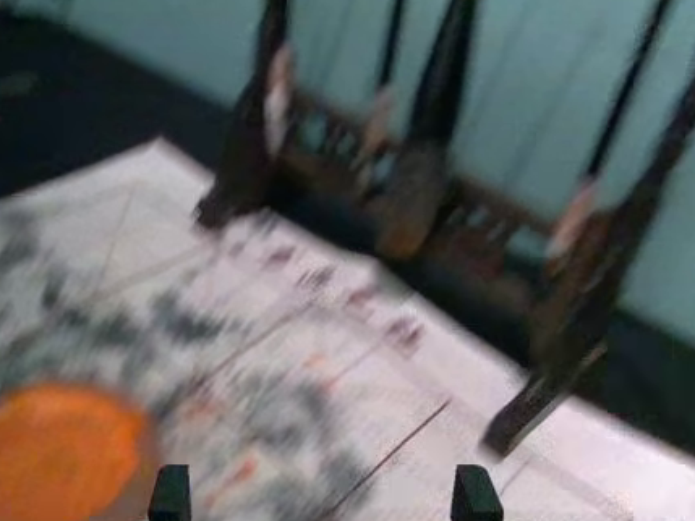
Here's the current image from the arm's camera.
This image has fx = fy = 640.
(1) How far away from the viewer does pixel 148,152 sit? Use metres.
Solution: roughly 0.532 metres
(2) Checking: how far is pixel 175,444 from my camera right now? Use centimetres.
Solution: roughly 30.5 centimetres
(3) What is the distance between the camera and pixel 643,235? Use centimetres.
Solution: roughly 28.6 centimetres
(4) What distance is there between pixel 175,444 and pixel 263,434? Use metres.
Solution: roughly 0.043 metres
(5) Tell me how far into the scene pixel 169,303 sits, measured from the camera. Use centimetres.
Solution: roughly 38.9 centimetres
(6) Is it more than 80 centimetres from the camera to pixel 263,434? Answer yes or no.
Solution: no
